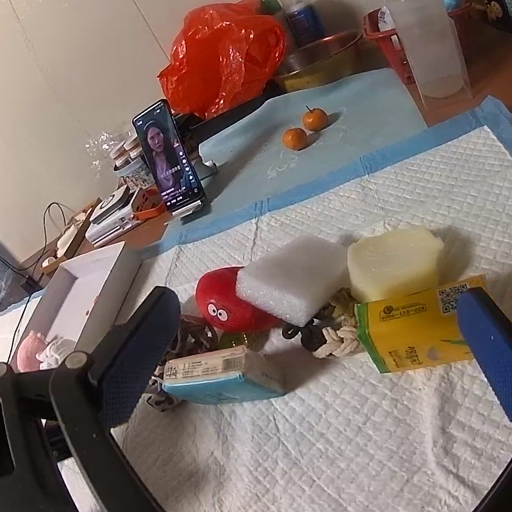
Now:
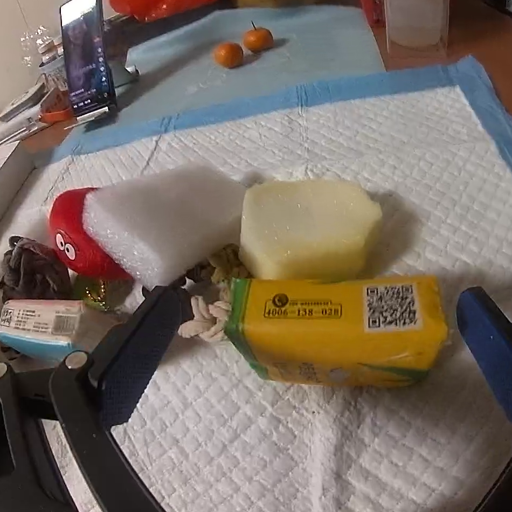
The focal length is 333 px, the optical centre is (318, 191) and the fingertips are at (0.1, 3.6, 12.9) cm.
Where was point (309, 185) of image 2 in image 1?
[390, 235]
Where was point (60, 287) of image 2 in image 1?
[210, 344]
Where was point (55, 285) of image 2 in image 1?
[207, 343]
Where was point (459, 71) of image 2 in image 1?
[484, 111]
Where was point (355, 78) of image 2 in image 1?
[405, 140]
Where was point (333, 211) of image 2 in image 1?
[410, 249]
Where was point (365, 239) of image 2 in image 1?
[435, 263]
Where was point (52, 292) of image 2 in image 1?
[204, 349]
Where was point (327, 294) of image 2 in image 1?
[415, 299]
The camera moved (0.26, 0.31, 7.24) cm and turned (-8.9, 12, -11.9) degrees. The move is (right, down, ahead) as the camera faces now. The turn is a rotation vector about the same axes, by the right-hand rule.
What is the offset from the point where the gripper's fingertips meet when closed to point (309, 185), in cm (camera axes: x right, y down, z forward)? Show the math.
In image 1: (390, 235)
Lens distortion: small
With the camera's turn undone = (390, 235) rotated by (8.9, -12, 11.9) degrees = (314, 189)
Parallax in x = 314 - 309 = 5 px, too small to triangulate
Depth by eye ≈ 17.4 cm
Right of the camera = (x - centre x) · depth / focal length = (309 - 318) · 17.4 / 333 = -0.5 cm
Down from the camera = (y - centre y) · depth / focal length = (185 - 191) · 17.4 / 333 = -0.3 cm
From the fingertips = (right, down, depth) - fingertips = (-0.5, -0.3, 17.4) - (0.1, 3.6, 12.9) = (-0.6, -3.9, 4.5) cm
Between the fingers? no
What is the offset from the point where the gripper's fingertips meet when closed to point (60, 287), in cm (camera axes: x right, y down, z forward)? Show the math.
In image 1: (210, 344)
Lens distortion: too large to triangulate
Depth by eye ≈ 14.5 cm
Right of the camera ≈ -15.2 cm
Down from the camera ≈ 5.6 cm
From the fingertips = (right, down, depth) - fingertips = (-15.2, 5.6, 14.5) - (0.1, 3.6, 12.9) = (-15.3, 2.0, 1.6) cm
Between the fingers? no
